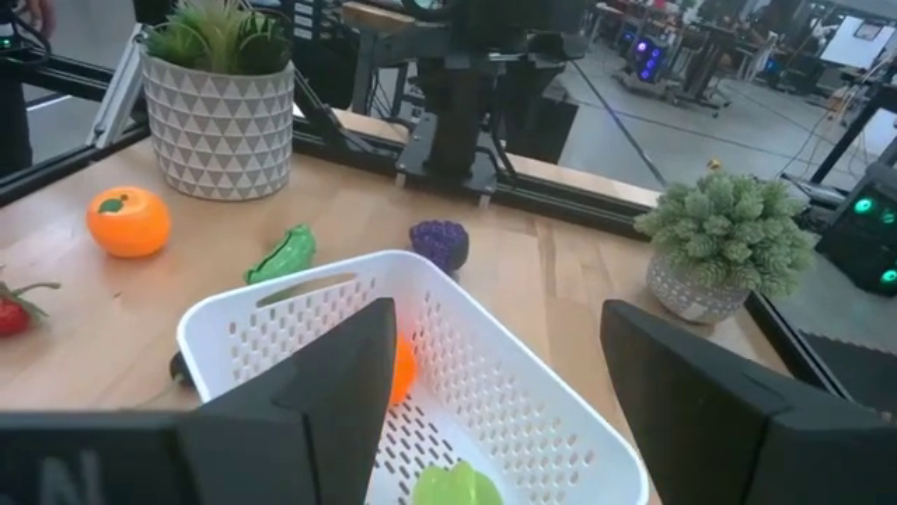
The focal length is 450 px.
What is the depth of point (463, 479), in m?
0.23
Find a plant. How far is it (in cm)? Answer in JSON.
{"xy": [726, 236], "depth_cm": 40.1}
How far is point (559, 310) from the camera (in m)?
0.43
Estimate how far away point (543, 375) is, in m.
0.24
